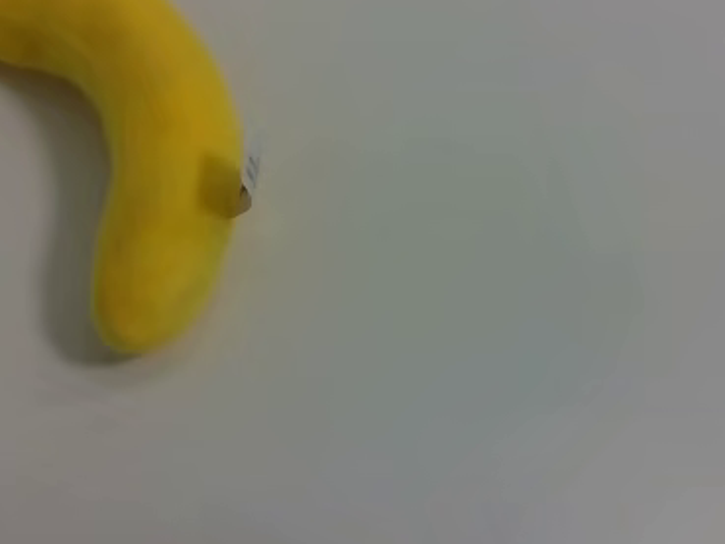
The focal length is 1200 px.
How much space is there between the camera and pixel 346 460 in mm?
333

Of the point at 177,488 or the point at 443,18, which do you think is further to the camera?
the point at 443,18

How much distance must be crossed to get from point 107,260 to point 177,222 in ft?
0.071

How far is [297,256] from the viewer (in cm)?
36.3

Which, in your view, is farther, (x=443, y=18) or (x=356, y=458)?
(x=443, y=18)

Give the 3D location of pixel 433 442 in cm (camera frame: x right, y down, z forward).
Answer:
(2.0, 4.8, 33.6)

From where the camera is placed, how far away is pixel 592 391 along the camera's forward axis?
0.345 meters

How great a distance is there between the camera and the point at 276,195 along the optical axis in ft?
1.226

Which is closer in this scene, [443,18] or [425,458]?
[425,458]

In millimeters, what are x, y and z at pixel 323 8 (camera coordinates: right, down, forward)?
(-14, -91, 411)

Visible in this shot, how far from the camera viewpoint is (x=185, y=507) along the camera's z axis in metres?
0.325

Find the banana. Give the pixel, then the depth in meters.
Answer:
(130, 134), 0.343 meters

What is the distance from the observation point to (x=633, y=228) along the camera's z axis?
0.373m

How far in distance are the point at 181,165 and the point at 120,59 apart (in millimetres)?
42

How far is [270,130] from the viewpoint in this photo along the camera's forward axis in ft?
1.265

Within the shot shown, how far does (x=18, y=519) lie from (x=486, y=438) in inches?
5.00

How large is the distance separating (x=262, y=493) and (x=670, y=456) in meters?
0.114

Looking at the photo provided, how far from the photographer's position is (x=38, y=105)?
38.9cm
